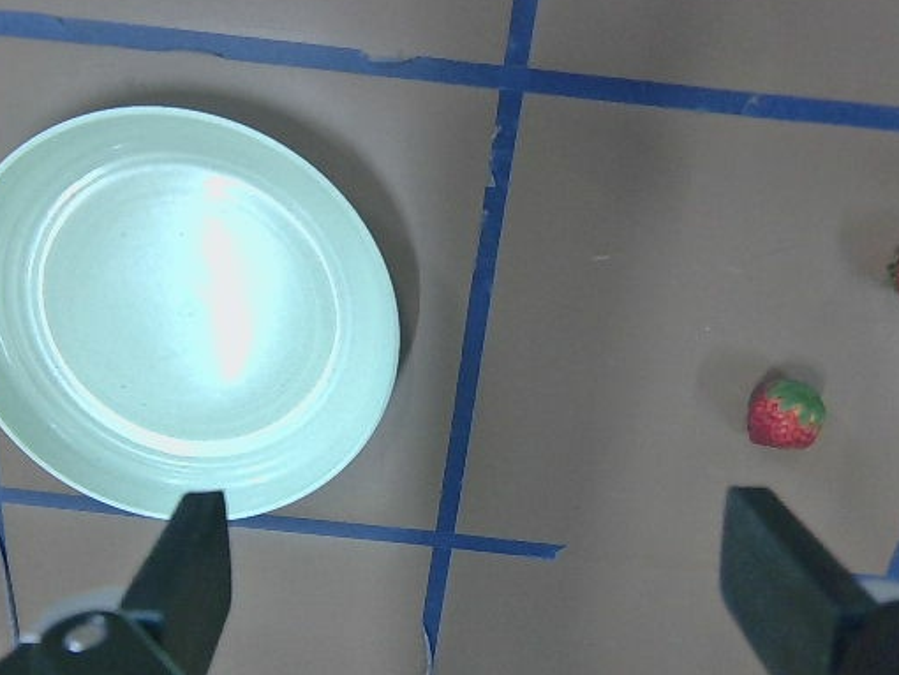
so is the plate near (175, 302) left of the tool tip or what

yes

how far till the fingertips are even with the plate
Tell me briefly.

Something like 21.8 centimetres.

